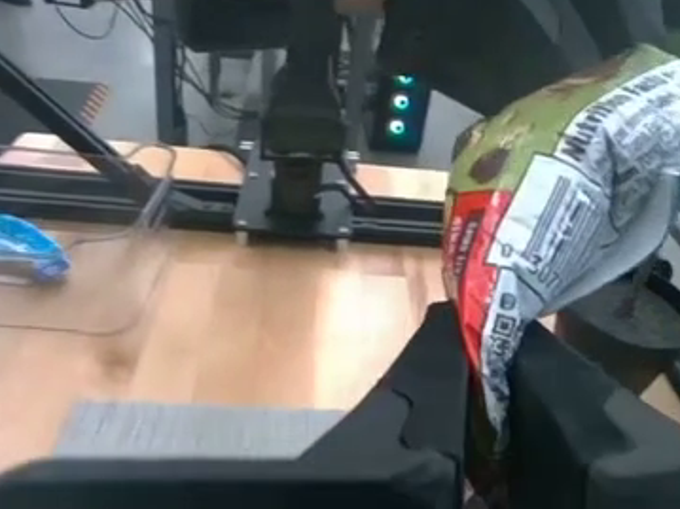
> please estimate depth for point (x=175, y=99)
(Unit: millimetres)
2053 millimetres
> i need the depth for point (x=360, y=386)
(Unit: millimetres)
519 millimetres
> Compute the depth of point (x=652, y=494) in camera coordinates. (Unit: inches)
1.9 inches
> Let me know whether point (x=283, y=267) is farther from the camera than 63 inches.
no
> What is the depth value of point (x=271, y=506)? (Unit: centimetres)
3.5 centimetres
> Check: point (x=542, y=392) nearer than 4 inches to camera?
yes
